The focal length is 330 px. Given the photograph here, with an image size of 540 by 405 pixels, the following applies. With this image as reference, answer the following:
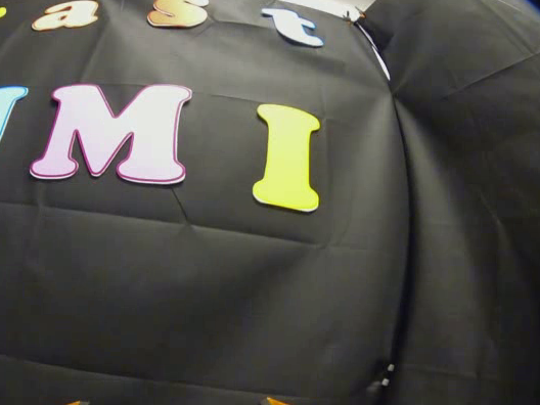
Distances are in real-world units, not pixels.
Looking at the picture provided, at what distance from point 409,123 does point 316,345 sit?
30.62 inches

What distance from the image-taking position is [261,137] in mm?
837

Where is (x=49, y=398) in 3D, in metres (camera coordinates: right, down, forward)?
(-0.431, 0.447, 0.456)

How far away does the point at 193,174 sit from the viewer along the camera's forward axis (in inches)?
29.21

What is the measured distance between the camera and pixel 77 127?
2.303ft

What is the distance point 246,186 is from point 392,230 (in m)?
0.409

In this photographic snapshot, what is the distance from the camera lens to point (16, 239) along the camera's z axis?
56.0cm

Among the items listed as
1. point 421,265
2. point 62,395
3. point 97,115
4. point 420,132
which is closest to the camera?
point 62,395

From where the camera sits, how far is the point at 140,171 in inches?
27.79

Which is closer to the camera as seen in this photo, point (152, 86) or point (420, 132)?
point (152, 86)

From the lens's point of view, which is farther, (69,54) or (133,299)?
(69,54)

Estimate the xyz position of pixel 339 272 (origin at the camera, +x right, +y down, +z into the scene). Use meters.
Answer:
(0.168, 0.180, 0.769)

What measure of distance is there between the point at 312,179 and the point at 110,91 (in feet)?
1.874

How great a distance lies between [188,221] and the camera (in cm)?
69.7

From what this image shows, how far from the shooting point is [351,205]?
2.778ft

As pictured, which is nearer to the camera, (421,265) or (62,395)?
(62,395)

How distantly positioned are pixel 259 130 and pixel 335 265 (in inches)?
16.50

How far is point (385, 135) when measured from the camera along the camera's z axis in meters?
0.962

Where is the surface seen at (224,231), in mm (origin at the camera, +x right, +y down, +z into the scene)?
(-97, 71, 714)

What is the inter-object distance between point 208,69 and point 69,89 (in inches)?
15.12

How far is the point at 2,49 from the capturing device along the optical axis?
743 millimetres

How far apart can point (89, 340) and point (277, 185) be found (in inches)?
22.58

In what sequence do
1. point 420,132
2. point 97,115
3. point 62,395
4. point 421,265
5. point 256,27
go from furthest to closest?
point 256,27 > point 420,132 > point 421,265 > point 97,115 > point 62,395
